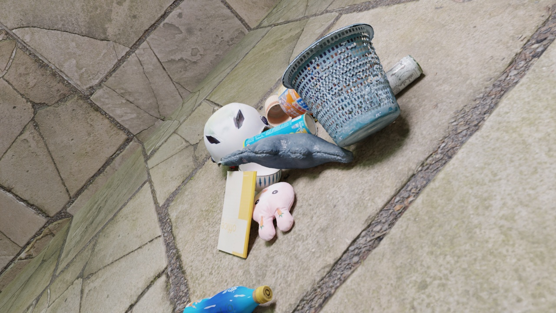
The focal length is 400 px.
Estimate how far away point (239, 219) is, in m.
0.990
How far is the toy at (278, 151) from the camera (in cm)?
98.9
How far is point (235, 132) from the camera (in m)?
1.246
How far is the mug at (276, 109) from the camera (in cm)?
131.5
